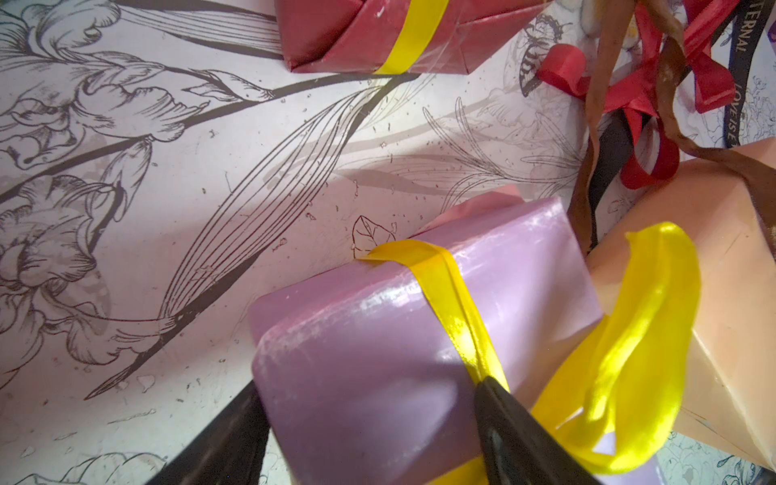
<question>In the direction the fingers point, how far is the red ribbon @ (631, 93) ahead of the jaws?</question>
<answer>193 mm</answer>
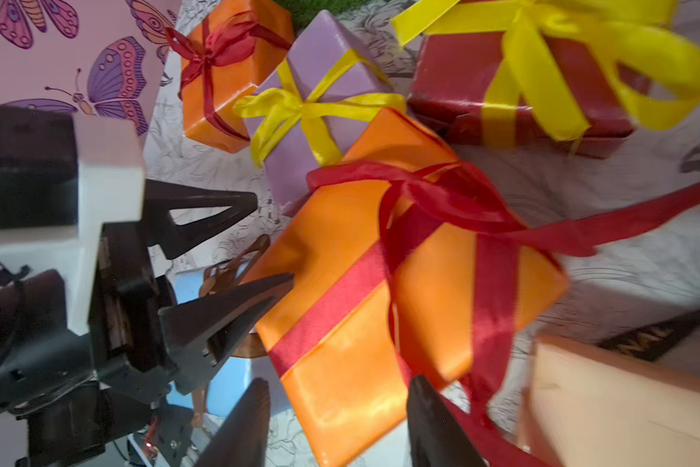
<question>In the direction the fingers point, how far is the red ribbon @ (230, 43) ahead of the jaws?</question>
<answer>324 mm</answer>
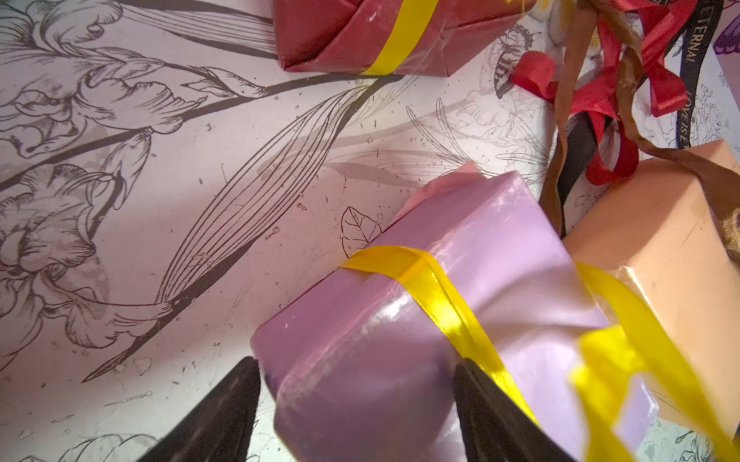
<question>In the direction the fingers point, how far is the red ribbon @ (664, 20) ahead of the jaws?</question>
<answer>244 mm</answer>
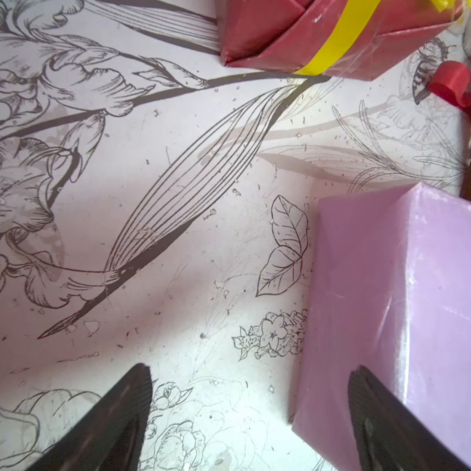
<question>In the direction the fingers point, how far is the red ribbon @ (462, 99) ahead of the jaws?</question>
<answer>216 mm</answer>
